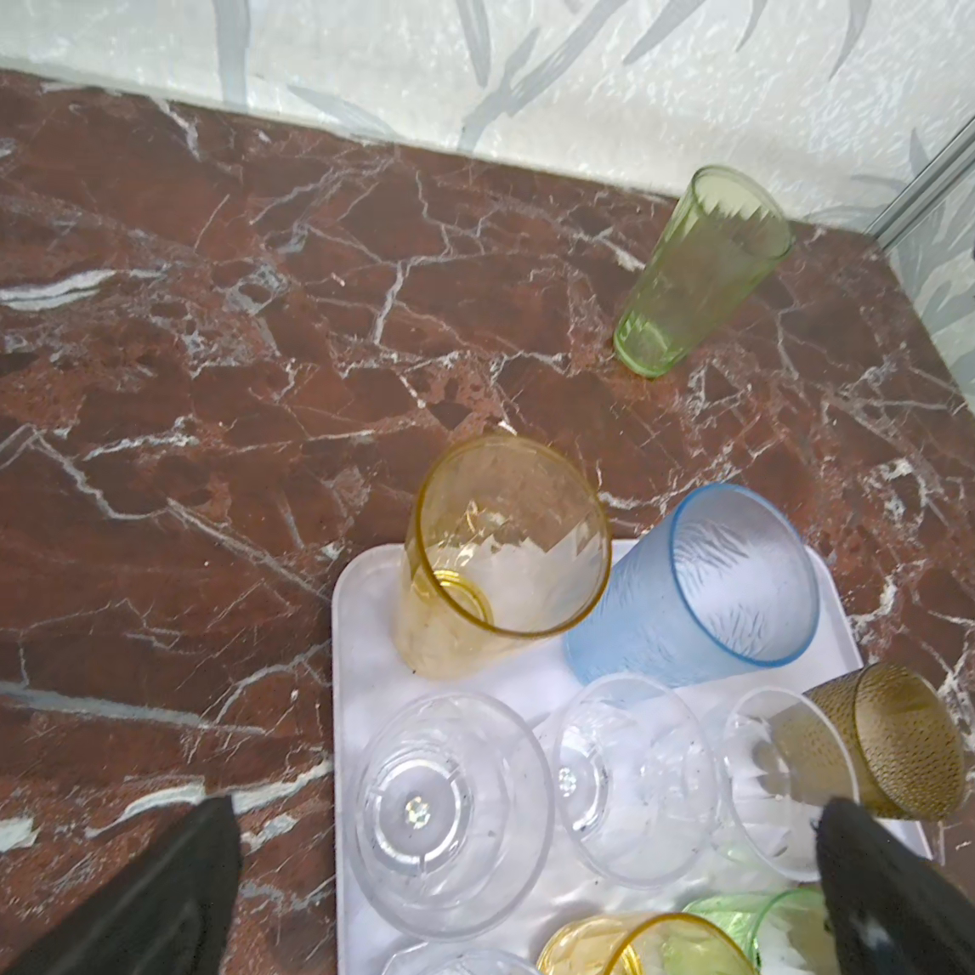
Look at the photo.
Q: Question for the scene: gripper goes 10 cm ahead in its facing direction — is the tray at (529, 682) still beyond it? (yes/no)
A: yes
